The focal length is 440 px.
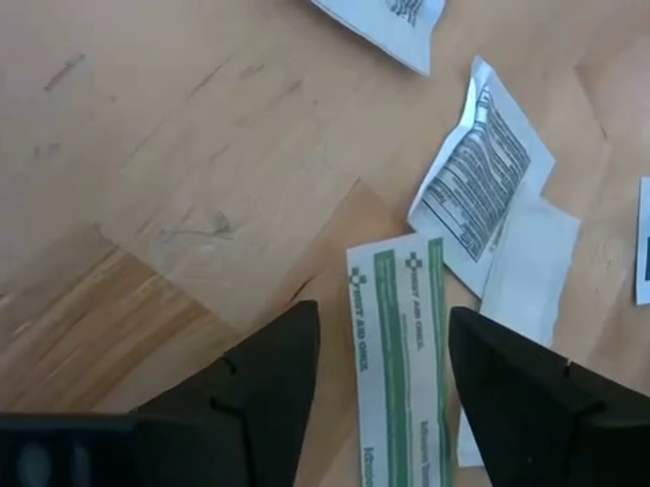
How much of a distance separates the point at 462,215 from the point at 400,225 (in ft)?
0.075

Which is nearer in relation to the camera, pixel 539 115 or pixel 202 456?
pixel 202 456

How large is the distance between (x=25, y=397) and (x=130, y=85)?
60mm

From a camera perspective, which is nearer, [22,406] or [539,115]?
[22,406]

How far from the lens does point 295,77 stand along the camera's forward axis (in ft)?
0.329

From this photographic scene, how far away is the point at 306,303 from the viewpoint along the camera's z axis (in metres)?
0.105

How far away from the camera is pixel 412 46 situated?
4.53 inches

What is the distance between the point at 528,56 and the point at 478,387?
11.0 centimetres

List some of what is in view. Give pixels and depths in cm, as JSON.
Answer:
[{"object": "green-striped strip", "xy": [400, 353], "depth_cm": 12.2}]

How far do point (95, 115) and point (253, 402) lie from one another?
0.193 ft

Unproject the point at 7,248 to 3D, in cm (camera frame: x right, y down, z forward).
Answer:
(-5.5, 0.1, 7.7)

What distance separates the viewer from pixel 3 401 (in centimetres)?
7.8

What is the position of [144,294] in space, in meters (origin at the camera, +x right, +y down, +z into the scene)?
(-0.036, 0.010, 0.089)

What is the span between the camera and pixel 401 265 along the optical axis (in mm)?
120

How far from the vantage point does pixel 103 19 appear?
0.263 feet

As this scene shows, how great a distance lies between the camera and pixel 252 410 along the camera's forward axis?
0.067 m

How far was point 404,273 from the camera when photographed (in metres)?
0.120

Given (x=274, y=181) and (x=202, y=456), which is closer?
(x=202, y=456)
